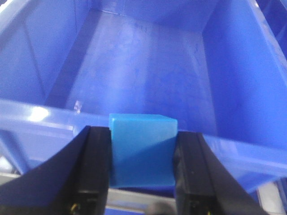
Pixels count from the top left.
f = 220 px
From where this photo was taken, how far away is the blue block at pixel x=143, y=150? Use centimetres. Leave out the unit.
11.0
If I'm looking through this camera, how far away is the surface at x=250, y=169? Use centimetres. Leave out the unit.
19.8
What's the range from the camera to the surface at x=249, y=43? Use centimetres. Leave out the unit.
36.4
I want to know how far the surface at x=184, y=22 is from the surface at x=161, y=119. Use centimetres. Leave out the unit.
53.7
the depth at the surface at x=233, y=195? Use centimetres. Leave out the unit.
6.8
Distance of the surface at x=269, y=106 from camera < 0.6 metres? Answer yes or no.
Yes.
